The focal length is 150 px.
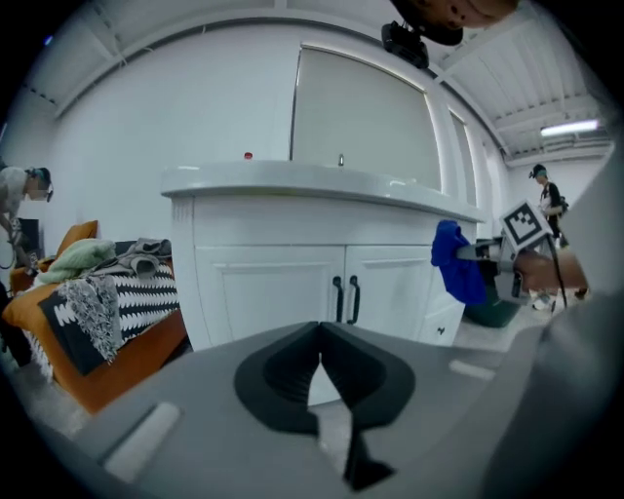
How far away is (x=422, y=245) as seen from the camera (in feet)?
1.122

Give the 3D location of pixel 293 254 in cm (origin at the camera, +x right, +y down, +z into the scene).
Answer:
(-3.8, 0.9, 26.8)

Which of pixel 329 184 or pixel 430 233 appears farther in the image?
pixel 430 233

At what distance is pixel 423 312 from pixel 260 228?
51.0 centimetres

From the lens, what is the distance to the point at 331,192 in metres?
0.239

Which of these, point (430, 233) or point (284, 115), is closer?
point (430, 233)

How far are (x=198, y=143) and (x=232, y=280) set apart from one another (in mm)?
878

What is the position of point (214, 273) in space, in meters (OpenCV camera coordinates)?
(-0.182, 0.043, 0.235)

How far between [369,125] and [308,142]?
0.546 m

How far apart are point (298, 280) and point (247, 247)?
0.373 ft

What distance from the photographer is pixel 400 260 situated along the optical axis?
12.92 inches

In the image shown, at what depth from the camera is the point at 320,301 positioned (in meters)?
0.292

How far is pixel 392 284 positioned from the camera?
1.089 feet

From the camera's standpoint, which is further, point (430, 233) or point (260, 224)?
point (430, 233)

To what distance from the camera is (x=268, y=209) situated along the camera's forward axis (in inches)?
9.72

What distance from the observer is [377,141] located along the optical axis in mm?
943

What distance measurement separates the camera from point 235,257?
0.796 ft

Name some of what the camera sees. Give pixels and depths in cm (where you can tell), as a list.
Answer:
- cloth (457, 263)
- doors (292, 292): 27.8 cm
